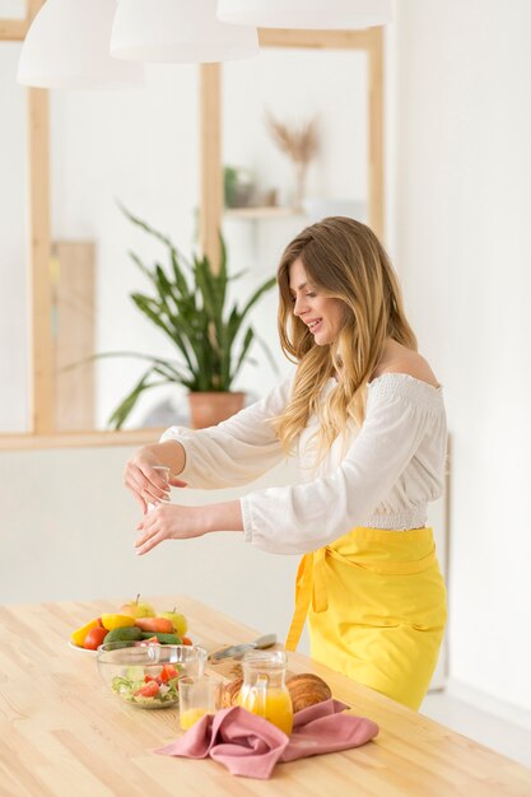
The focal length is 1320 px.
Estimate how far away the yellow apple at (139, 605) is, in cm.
255.3
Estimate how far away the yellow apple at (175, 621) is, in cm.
250.4
